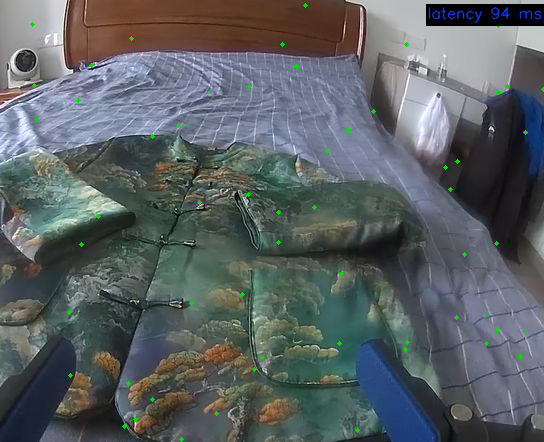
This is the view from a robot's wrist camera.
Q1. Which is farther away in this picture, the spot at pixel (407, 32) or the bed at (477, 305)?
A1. The spot at pixel (407, 32)

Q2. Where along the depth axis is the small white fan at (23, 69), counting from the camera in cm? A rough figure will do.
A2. Roughly 157 centimeters

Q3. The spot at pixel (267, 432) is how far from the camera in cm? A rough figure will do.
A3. Roughly 20 centimeters

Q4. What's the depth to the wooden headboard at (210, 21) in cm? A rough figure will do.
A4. Roughly 165 centimeters

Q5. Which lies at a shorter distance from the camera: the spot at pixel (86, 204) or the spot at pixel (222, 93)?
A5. The spot at pixel (86, 204)

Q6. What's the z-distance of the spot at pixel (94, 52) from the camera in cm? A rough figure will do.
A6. Roughly 164 centimeters

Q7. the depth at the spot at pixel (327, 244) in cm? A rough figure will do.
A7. Roughly 39 centimeters

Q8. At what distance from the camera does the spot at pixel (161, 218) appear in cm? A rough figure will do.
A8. Roughly 42 centimeters

